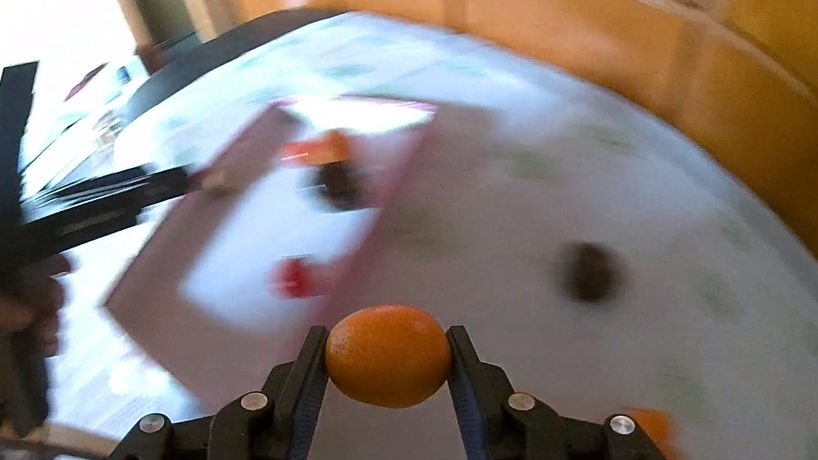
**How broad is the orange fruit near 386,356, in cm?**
3.8 cm

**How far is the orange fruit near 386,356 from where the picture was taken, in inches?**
3.7 in

